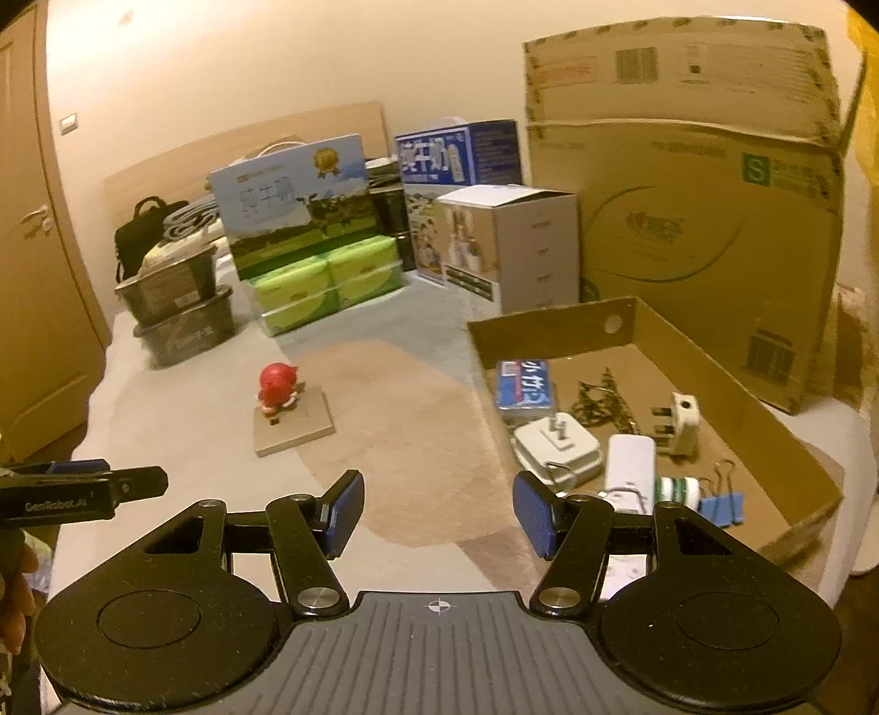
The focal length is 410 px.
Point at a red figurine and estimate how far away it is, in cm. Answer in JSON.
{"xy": [276, 395], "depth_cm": 43.5}
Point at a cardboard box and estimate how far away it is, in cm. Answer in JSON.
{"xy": [508, 244], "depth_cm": 42.8}
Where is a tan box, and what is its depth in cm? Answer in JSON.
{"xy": [712, 221], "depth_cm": 31.5}
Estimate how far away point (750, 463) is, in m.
0.272
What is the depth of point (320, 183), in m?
0.631
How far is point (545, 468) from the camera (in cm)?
29.6
